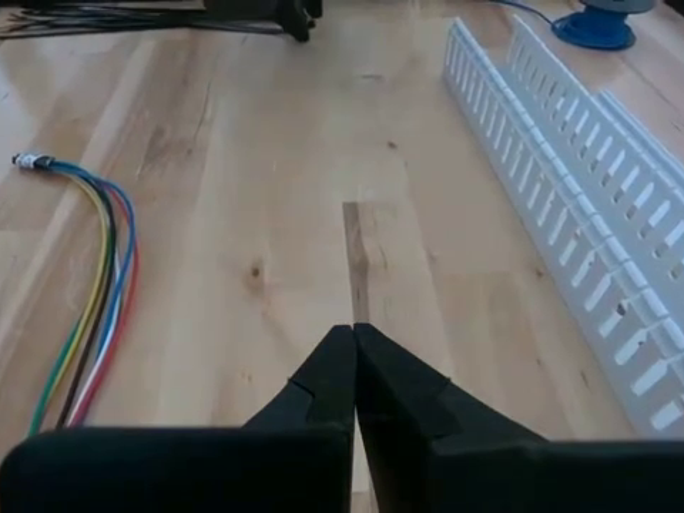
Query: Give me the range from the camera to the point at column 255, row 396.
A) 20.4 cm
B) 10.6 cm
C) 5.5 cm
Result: A)
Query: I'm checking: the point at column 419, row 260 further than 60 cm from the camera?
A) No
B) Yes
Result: A)
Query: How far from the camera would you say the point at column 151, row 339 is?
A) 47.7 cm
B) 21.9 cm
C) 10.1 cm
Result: B)
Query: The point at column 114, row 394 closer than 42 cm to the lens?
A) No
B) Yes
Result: B)
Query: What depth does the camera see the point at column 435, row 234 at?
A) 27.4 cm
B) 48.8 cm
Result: A)
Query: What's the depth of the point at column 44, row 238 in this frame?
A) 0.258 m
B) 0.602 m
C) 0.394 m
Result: A)
